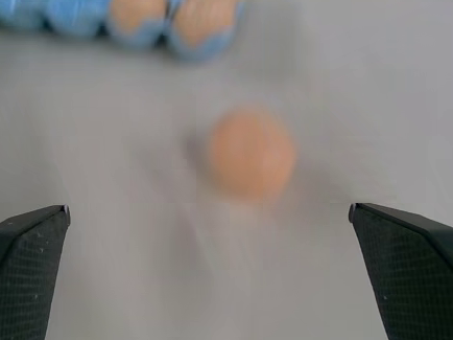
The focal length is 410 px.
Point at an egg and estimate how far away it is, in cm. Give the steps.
Pixel: (251, 144)
Endpoints: (208, 154), (295, 154)
Size in the image = 295 - 208 = 87 px
Real size ~ 4.4 cm
Distance = focal length * real size / size in the image = 410 * 4.4 / 87 = 20.7 cm
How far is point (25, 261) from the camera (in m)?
0.075
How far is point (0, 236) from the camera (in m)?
0.074
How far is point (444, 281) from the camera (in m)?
0.068
